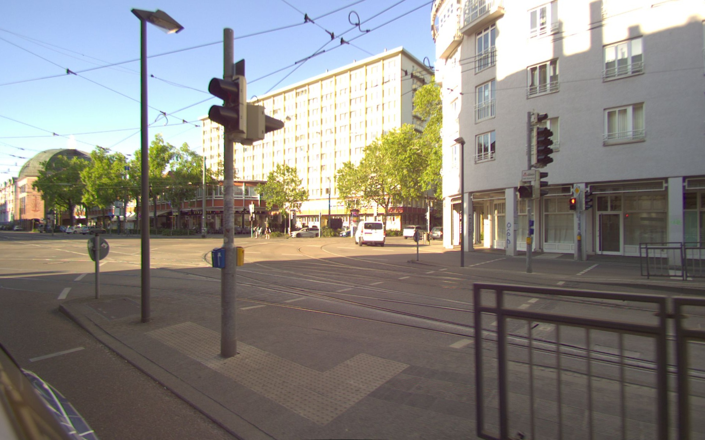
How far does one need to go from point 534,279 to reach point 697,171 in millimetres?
7760

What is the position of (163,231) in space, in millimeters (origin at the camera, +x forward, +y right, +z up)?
(68949, -34477, -2305)

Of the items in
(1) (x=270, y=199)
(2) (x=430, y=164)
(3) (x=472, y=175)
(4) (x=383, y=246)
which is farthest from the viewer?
(1) (x=270, y=199)

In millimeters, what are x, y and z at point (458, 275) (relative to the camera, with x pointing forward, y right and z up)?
(14709, 4484, -2210)

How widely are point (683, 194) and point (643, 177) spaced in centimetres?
146

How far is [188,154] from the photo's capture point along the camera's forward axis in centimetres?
5271

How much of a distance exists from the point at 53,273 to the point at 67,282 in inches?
141

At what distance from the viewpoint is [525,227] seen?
71.2 ft

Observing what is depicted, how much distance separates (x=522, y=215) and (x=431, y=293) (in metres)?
15.0

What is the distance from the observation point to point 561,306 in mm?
7947

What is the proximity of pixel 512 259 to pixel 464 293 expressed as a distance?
34.4ft

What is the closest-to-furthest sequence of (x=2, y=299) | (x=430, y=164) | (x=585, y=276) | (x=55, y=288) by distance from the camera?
1. (x=2, y=299)
2. (x=55, y=288)
3. (x=585, y=276)
4. (x=430, y=164)

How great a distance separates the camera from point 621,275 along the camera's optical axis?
15.1 m

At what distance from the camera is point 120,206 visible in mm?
68478

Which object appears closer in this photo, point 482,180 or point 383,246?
point 482,180

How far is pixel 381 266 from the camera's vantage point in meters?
18.4

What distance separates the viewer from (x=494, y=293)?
9565mm

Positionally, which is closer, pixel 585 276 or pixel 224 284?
pixel 224 284

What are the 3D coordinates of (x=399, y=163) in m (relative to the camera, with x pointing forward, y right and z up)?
(40.68, 5.82, 6.00)

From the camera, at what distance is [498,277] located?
14022mm

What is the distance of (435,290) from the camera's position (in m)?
10.2

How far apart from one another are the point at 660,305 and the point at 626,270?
10818mm
